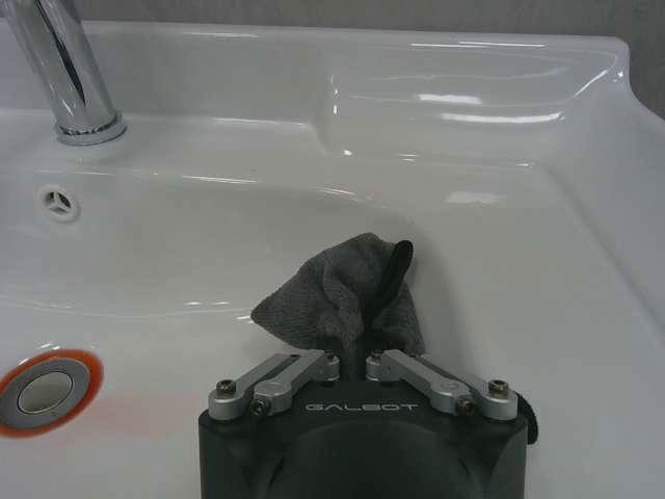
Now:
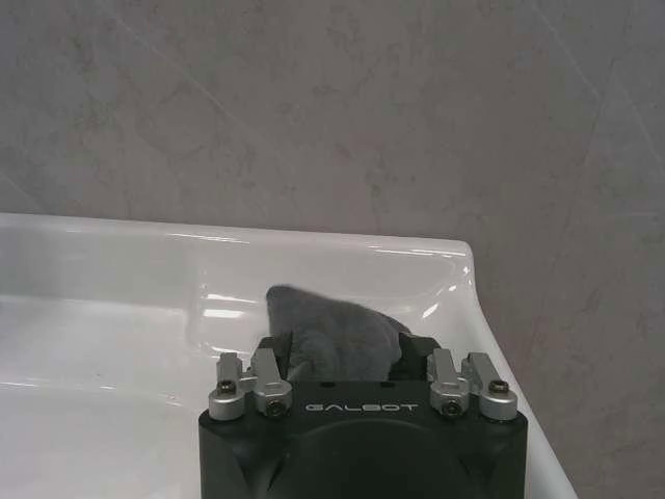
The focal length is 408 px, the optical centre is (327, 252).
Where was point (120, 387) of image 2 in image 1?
[273, 182]
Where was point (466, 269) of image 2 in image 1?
[620, 64]
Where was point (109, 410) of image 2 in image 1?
[270, 200]
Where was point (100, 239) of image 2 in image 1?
[223, 44]
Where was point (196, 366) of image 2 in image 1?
[340, 166]
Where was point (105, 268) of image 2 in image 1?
[229, 78]
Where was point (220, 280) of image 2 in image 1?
[351, 85]
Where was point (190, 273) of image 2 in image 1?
[319, 79]
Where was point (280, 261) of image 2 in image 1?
[414, 62]
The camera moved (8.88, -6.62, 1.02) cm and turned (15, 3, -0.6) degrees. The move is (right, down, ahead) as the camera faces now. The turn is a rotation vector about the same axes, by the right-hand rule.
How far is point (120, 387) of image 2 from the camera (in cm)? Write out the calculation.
Match in image 1: (273, 182)
Lens distortion: small
With the camera's turn undone = (273, 182) rotated by (-15, -3, 0.6) degrees = (252, 289)
Disparity in x = 252 - 120 = 132 px
Pixels from centre = 252 - 327 = -75 px
Depth = (focal length · move right - pixels from centre · move ahead) / disparity = (408 · 8.88 - (-75) · 1.02) / 132 = (3623.04 - (-76.5)) / 132 = 3699.54 / 132 = 28.0 cm
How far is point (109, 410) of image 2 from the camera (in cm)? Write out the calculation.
Match in image 1: (270, 200)
Lens distortion: small
With the camera's turn undone = (270, 200) rotated by (-15, -3, 0.6) degrees = (248, 307)
Disparity in x = 248 - 109 = 139 px
Pixels from centre = 248 - 327 = -79 px
Depth = (focal length · move right - pixels from centre · move ahead) / disparity = (408 · 8.88 - (-79) · 1.02) / 139 = (3623.04 - (-80.58)) / 139 = 3703.62 / 139 = 26.6 cm
